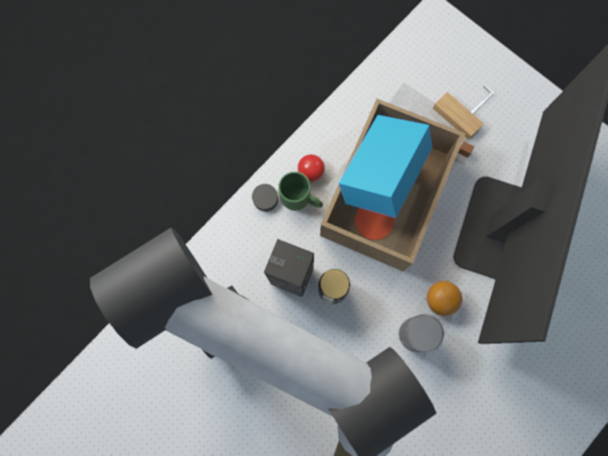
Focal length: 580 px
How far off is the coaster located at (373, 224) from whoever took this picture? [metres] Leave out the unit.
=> 1.28
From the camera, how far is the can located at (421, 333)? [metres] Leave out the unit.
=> 1.13
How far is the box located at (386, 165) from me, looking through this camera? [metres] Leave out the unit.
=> 1.12
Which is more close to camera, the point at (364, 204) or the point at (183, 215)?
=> point at (364, 204)
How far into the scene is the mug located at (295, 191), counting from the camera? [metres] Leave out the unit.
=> 1.30
